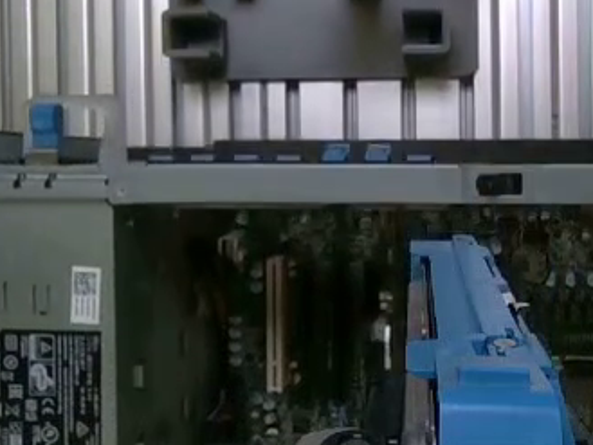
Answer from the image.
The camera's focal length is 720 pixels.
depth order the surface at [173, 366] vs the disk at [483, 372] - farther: surface at [173, 366]
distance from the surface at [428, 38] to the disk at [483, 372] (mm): 354
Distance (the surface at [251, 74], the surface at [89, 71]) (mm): 111
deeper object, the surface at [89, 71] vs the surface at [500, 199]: surface at [89, 71]
